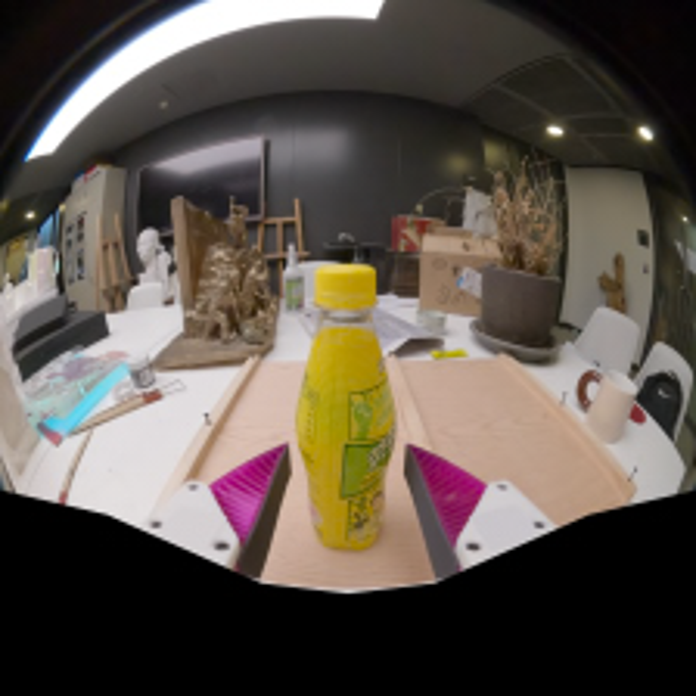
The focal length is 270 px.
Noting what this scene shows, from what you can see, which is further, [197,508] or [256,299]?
[256,299]

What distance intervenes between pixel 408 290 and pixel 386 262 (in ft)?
1.10

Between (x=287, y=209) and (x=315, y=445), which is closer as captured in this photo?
(x=315, y=445)

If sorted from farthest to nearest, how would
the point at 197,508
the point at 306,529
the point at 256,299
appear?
the point at 256,299
the point at 306,529
the point at 197,508

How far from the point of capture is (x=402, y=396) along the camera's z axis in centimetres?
40.9

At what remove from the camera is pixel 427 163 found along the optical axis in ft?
7.18

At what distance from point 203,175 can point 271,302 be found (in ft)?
7.31

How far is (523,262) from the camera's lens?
54.3 cm

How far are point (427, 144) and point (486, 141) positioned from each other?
3.148ft

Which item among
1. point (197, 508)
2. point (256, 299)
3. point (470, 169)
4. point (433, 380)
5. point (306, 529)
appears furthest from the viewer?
point (470, 169)

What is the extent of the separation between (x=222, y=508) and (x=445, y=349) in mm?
598

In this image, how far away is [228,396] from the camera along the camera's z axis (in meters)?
0.40

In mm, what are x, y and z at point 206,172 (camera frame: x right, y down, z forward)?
(-1378, -1697, 1946)

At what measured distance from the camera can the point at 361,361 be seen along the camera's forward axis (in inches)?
5.40

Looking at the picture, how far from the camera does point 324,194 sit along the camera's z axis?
2.24 metres

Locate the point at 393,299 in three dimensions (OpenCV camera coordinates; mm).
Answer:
(183, -194, 1094)

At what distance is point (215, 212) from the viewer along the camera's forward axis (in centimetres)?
212.3

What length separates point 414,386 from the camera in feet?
1.52

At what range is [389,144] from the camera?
2.09 m

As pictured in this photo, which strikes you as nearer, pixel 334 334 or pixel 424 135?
pixel 334 334

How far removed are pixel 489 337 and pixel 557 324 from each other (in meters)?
4.12

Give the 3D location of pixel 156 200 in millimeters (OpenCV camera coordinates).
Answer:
(-1994, -1527, 1952)

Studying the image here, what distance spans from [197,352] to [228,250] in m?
0.32
